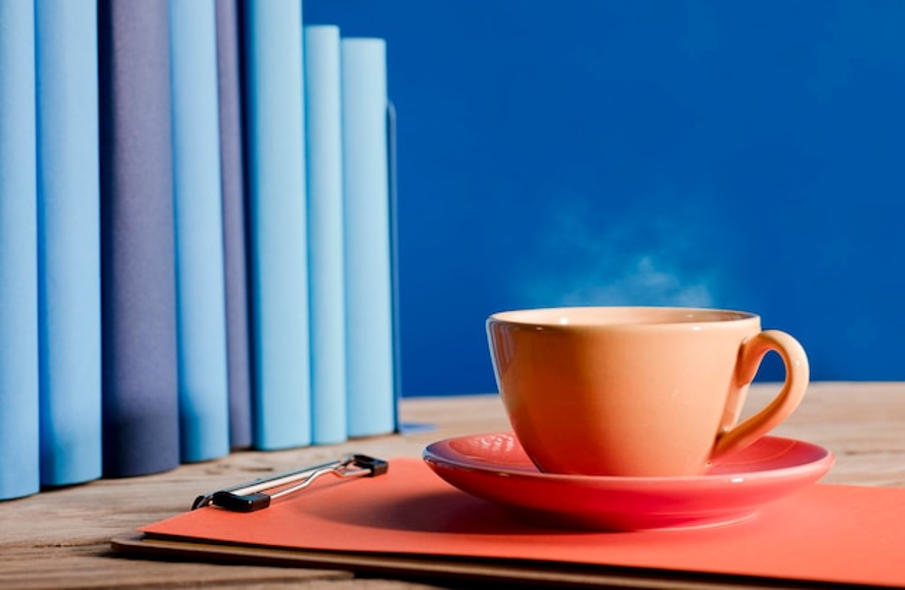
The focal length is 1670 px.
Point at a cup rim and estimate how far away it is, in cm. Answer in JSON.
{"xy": [626, 311], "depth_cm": 63.4}
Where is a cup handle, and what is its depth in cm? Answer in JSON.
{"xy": [779, 402], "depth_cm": 56.0}
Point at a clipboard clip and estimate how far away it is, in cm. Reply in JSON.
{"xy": [291, 483], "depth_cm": 64.1}
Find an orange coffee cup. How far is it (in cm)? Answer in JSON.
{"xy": [638, 385], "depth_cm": 55.9}
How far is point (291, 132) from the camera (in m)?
0.82
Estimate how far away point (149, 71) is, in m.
0.74
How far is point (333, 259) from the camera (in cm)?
83.8
